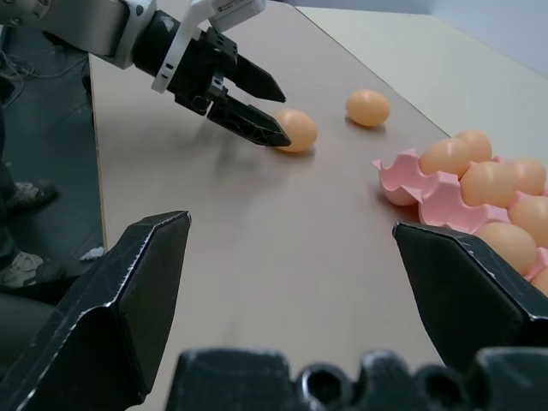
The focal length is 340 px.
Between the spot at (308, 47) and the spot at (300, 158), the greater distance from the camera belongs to the spot at (308, 47).
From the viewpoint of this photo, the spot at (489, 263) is 6.7 centimeters away.
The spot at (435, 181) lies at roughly 27.3 centimeters from the camera.
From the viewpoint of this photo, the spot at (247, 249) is 23.8 centimeters away.
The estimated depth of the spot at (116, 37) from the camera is 25.7 centimeters.
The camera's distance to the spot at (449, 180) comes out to 26.6 centimeters.
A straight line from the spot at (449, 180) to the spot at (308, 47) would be 37.6 centimeters long.
